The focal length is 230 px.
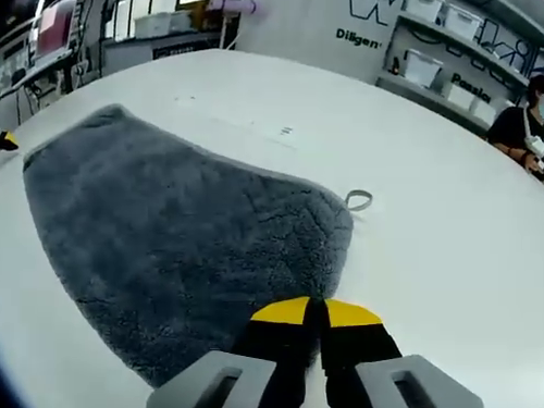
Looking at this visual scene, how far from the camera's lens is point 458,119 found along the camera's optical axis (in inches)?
62.94

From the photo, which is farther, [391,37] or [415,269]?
[391,37]

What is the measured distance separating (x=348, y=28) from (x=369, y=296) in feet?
8.262

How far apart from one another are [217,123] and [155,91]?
0.756 ft

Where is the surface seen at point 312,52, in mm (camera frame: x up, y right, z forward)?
(1605, 373, 2035)

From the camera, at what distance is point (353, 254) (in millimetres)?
176

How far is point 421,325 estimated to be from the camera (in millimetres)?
128

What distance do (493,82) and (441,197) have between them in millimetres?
2481

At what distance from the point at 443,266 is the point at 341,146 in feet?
0.682

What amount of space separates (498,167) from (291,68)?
0.727m

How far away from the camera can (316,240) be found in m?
0.139

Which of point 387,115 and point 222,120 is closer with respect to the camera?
point 222,120

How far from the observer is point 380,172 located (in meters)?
0.269

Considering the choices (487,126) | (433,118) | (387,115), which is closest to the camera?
(387,115)

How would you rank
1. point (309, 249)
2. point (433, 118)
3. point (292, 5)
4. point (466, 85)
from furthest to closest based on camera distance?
point (292, 5) > point (466, 85) > point (433, 118) > point (309, 249)

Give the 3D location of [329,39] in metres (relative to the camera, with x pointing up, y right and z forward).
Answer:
(1.709, 0.523, 1.892)

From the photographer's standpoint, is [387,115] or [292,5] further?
[292,5]

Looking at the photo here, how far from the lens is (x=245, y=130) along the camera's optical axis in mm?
307

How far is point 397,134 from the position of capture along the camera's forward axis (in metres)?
0.377

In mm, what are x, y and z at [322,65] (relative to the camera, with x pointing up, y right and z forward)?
(1476, 490, 2094)

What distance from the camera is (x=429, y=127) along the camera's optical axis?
45.8cm

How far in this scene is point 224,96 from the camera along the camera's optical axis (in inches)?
15.72

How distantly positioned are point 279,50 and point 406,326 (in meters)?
2.646
